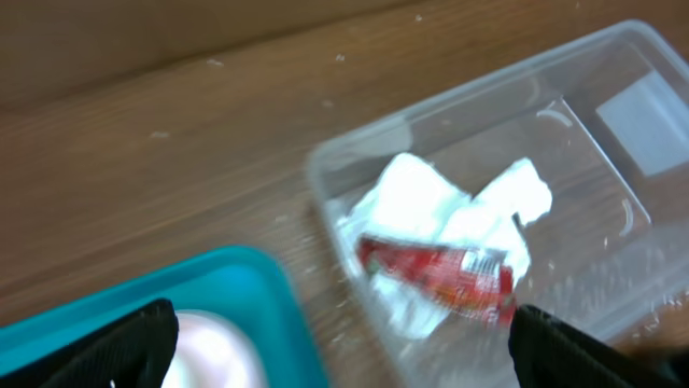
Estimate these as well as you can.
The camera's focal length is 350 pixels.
Q1. What's the depth to the red wrapper at 436,274 (cm)? Number only.
A1. 27.9

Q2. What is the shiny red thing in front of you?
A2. It looks like a crinkled red wrapper or packet.

Q3. Estimate, in the real 3D scene, the distance from the point at 235,17 to the red wrapper at 436,274. (in cm) Number only.
A3. 30.0

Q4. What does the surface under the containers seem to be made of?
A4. It seems to be made of brown wood.

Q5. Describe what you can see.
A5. On a brown wooden surface, a clear plastic container holds crumpled white material and a shiny red wrapper, next to a teal tray with a pale round object in it, with two dark gripper fingers at the bottom edge.

Q6. So how far away from us is the point at 235,17 in this picture (cm)? Number only.
A6. 33.5

Q7. what is distance between the point at 652,93 and the point at 96,91
(in cm) Number only.
A7. 51.6

